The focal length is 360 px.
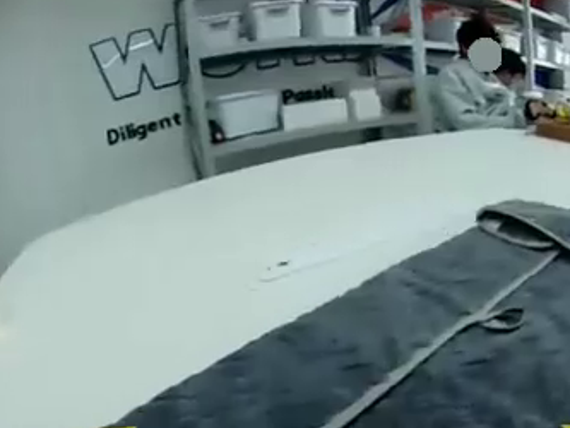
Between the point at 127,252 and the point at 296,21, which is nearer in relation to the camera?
the point at 127,252

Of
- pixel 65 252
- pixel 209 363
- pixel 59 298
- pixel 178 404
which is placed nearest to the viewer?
pixel 178 404

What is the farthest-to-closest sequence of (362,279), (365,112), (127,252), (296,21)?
(365,112) > (296,21) > (127,252) > (362,279)

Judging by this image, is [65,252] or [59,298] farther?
[65,252]

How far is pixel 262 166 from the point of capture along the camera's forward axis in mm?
927

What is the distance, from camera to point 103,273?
45.5 centimetres

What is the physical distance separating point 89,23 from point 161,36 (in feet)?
1.82

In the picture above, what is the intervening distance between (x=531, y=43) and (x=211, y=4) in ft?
9.53

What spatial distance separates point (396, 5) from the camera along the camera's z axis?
276.4cm

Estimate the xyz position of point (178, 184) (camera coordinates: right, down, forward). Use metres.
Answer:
(-0.757, -0.228, 2.521)

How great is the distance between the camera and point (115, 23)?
6.844 ft

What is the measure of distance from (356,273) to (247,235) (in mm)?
190

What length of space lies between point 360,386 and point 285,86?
8.818 ft

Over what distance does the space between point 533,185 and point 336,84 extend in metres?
2.44

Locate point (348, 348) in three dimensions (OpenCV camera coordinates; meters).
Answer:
(0.041, 0.088, 0.226)

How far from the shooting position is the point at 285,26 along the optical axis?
6.334 ft

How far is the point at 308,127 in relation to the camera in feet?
7.66

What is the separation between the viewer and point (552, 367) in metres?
0.17

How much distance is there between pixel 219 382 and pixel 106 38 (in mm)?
2611

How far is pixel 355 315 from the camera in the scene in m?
0.26

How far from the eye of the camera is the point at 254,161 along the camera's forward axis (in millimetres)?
2512

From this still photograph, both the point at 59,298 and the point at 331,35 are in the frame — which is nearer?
the point at 59,298

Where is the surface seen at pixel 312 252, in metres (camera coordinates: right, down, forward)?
(0.030, 0.042, 0.395)
